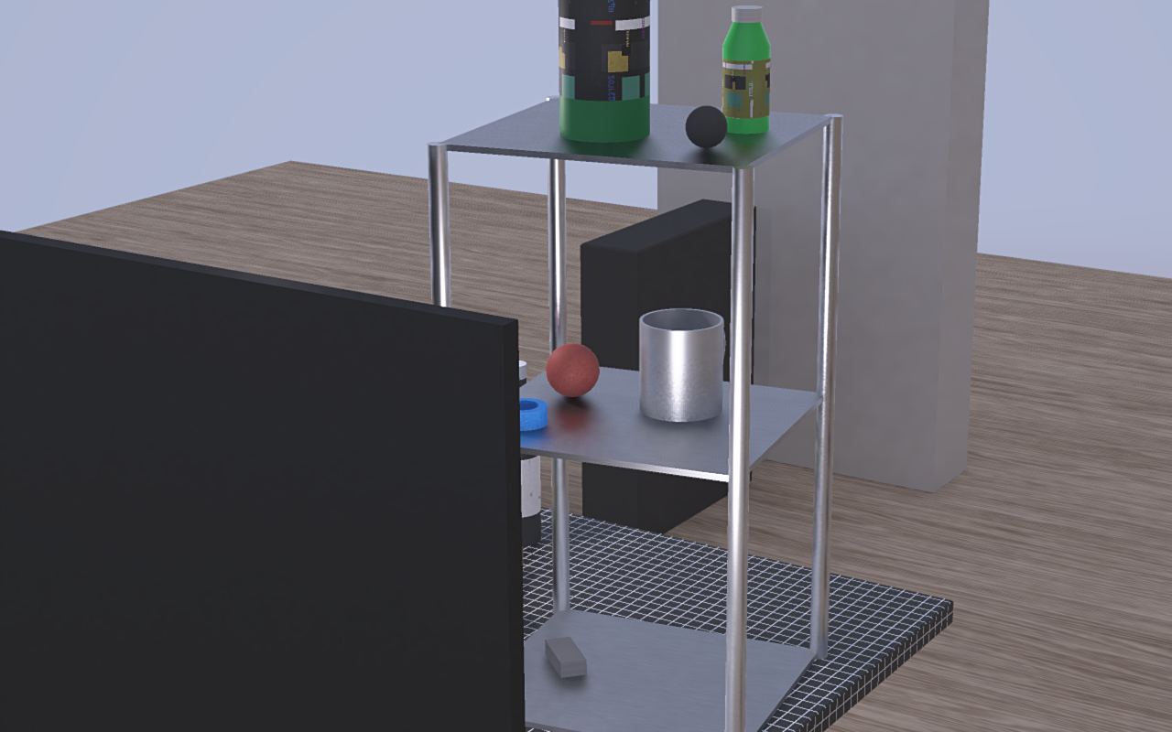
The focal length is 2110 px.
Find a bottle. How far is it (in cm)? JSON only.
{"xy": [746, 72], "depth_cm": 203.3}
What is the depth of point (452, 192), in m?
7.939
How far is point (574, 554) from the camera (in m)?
2.603
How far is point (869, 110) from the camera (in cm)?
465.0
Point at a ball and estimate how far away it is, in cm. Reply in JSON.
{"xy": [706, 126], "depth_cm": 195.9}
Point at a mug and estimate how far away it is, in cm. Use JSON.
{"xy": [681, 364], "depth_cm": 212.4}
